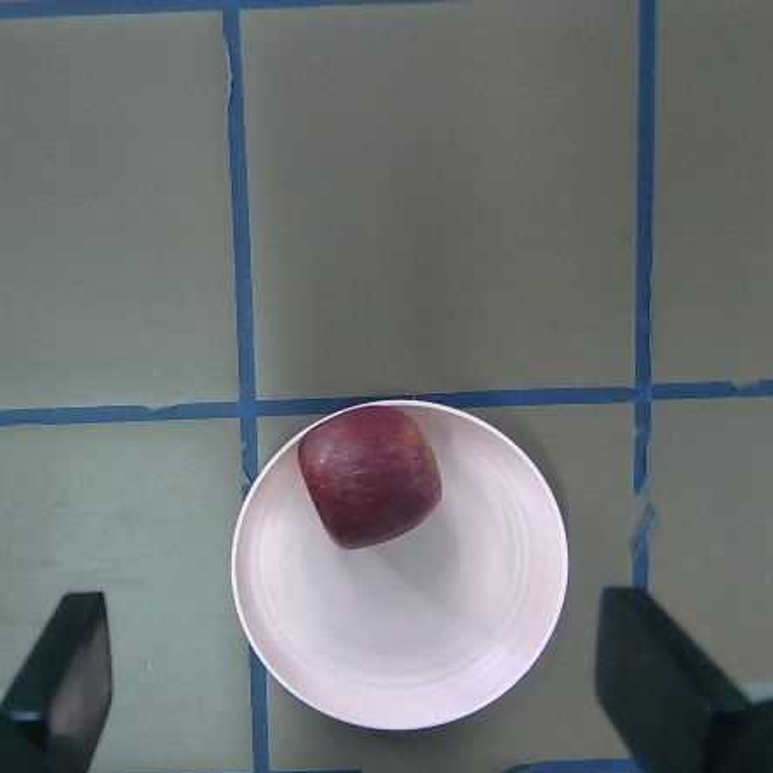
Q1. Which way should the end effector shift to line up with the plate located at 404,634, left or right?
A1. right

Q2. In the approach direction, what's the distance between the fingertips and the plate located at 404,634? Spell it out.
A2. thirty-two centimetres

